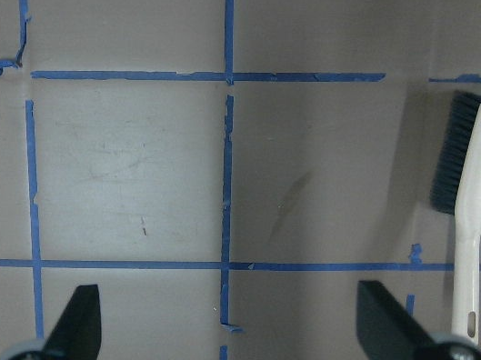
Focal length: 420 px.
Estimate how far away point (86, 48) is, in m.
0.498
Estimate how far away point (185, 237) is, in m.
0.534
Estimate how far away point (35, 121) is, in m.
0.511
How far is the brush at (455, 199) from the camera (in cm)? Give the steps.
Real span: about 27.6 cm
Opposite edges: (455, 92), (455, 334)
Apparent span = 334 - 92 = 242 px
Depth = focal length * real span / apparent span = 420 * 27.6 / 242 = 47.9 cm
